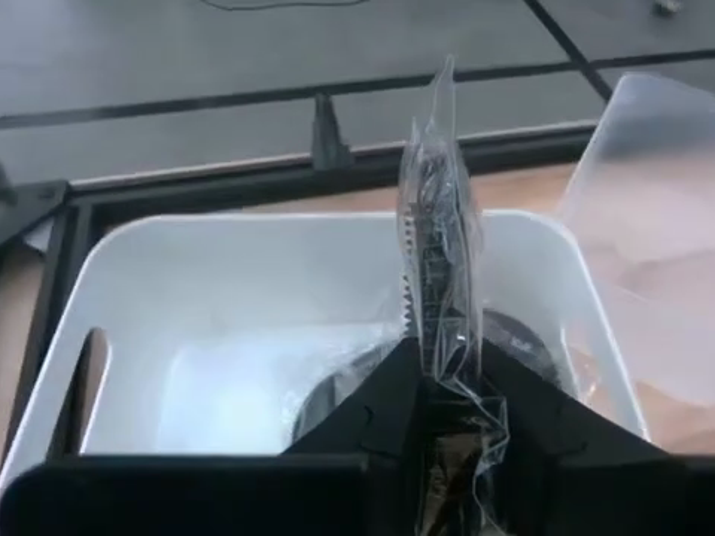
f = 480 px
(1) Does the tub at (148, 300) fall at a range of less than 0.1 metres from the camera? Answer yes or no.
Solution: no
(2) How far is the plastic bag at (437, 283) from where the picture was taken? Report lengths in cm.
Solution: 8.8 centimetres
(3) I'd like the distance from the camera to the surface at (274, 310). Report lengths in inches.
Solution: 9.0 inches
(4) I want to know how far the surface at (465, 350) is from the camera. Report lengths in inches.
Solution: 3.3 inches
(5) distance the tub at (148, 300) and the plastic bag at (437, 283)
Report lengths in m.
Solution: 0.159 metres
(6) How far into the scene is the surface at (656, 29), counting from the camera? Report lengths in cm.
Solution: 228.4 centimetres
